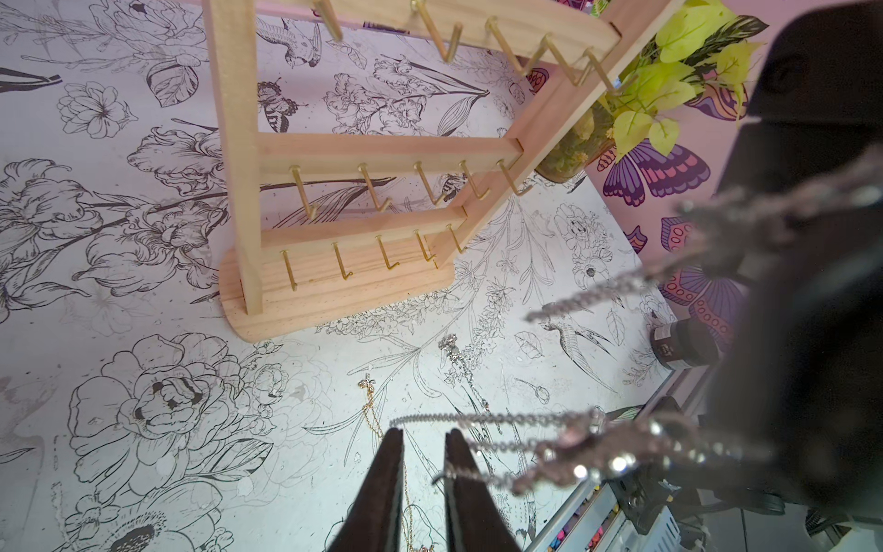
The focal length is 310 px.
Please say distance from gripper finger tip until the jewelry display stand @ (x=239, y=143).
Options: 47 cm | 14 cm | 21 cm | 31 cm
-> 14 cm
